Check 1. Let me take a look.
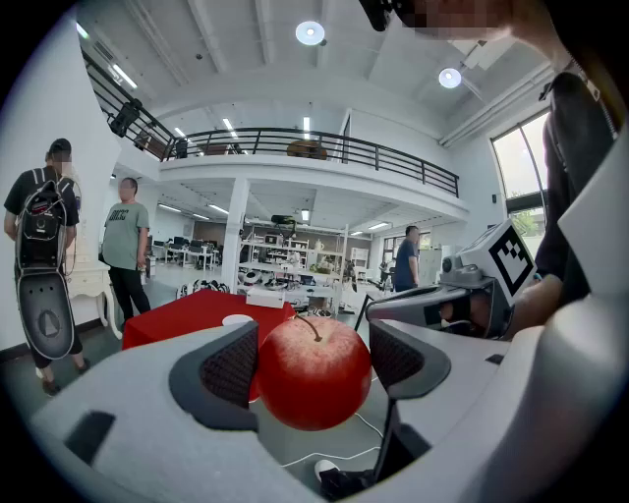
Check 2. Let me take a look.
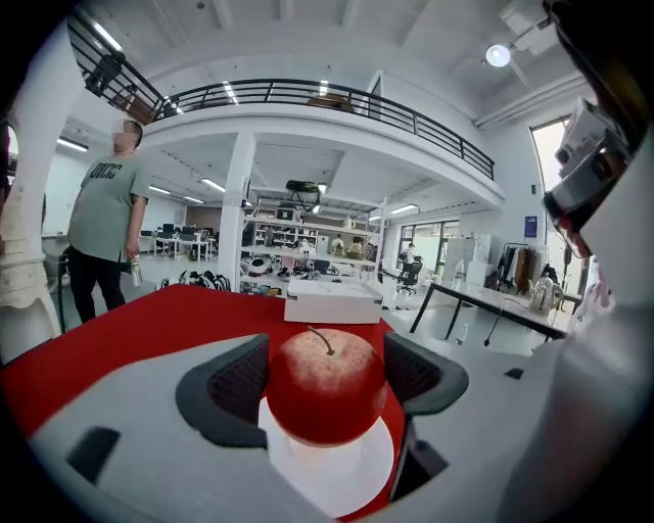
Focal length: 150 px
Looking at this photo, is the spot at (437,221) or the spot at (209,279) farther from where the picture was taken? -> spot at (437,221)
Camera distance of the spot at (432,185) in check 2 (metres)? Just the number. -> 2.68
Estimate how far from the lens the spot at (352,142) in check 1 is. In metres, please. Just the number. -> 2.95
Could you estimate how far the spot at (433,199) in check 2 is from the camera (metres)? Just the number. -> 3.82
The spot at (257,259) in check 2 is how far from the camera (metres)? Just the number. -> 2.24
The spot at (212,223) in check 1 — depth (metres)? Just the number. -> 6.56
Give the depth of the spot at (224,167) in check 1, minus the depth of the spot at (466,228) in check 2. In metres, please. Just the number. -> -1.14
